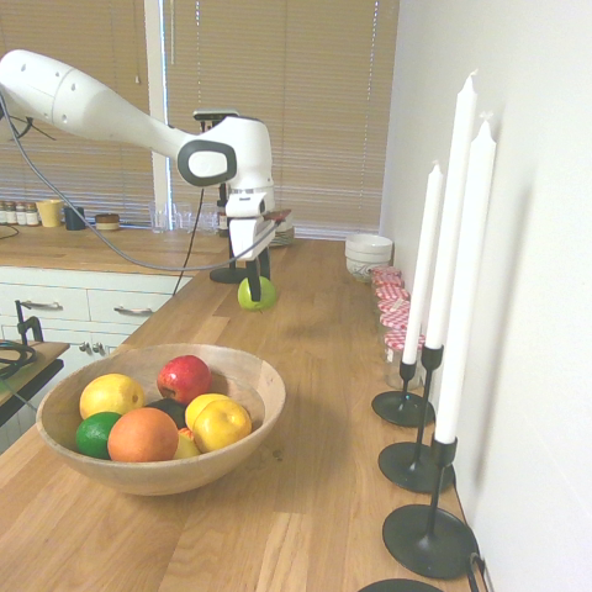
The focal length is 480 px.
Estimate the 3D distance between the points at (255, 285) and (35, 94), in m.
0.498
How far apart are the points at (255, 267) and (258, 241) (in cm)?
5.2
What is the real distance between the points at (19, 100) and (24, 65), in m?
0.056
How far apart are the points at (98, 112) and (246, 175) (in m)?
0.274
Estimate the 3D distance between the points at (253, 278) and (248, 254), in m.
0.082
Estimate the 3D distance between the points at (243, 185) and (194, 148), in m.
0.108
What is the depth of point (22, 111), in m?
0.836
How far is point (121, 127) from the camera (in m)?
0.906
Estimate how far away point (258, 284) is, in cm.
96.2
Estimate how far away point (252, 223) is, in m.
0.874
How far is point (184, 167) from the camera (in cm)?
87.3
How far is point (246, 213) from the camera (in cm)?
87.3
